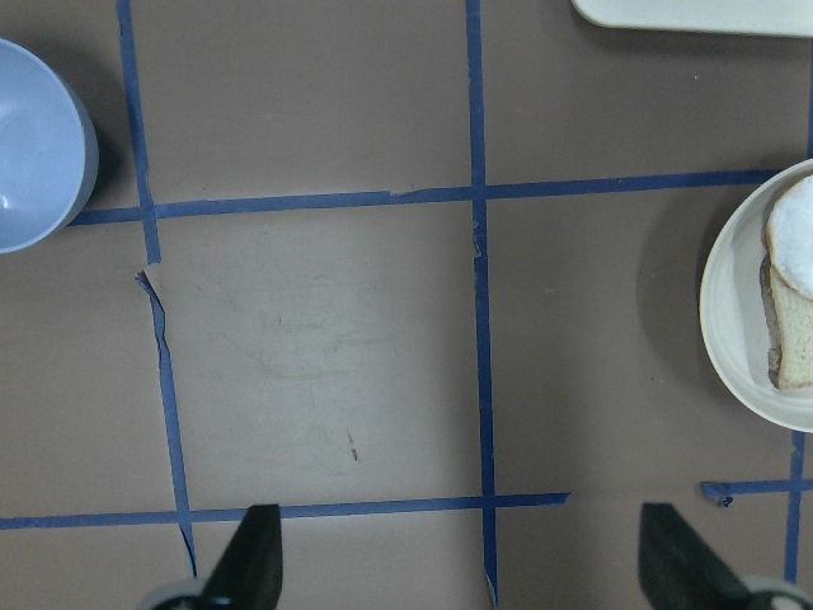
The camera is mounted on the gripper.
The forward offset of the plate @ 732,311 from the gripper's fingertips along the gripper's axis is 27.6 cm.
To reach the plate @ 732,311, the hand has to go right.
